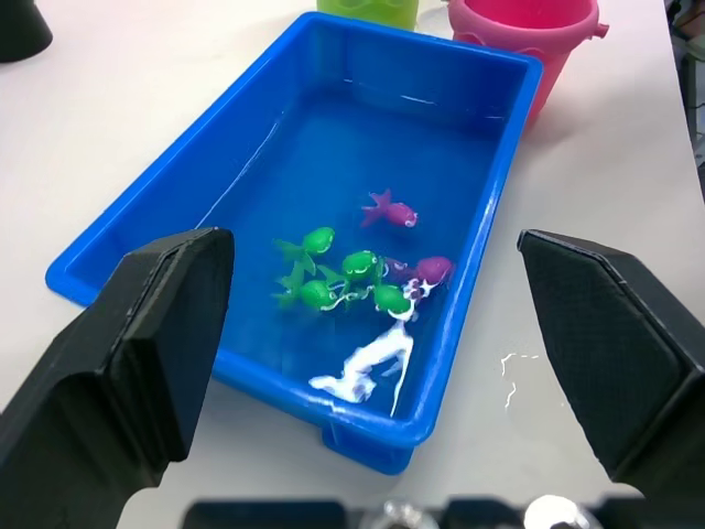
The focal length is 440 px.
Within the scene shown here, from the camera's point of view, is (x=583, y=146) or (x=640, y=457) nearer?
(x=640, y=457)

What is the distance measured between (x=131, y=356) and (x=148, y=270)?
0.050 ft

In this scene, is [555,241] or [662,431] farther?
[555,241]

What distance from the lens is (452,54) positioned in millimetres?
323

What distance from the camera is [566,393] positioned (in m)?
0.083

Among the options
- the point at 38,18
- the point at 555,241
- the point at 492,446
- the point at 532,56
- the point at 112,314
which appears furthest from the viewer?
the point at 38,18

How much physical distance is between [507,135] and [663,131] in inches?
8.83

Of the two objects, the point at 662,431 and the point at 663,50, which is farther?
the point at 663,50

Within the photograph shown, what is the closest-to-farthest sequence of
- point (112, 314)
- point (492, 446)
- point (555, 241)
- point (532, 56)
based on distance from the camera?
point (112, 314)
point (555, 241)
point (492, 446)
point (532, 56)

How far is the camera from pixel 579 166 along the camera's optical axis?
1.160 feet

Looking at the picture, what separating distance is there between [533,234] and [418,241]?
188 mm

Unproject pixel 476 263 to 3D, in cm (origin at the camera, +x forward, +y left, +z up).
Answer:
(21.2, -6.0, 0.0)

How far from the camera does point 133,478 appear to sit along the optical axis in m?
0.066

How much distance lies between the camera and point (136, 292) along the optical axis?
0.063 meters

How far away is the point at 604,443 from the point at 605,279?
0.091ft

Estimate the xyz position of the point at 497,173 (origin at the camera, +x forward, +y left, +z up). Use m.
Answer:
(0.239, -0.079, 0.050)

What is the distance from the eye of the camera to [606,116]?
39.2 cm

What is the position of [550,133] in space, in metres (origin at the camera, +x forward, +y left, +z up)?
(0.371, -0.170, 0.112)

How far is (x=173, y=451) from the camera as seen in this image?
69 mm

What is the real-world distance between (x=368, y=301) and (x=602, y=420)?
186 mm

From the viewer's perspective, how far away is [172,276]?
0.217ft

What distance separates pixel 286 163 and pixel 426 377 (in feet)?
0.718

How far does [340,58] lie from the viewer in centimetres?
35.7
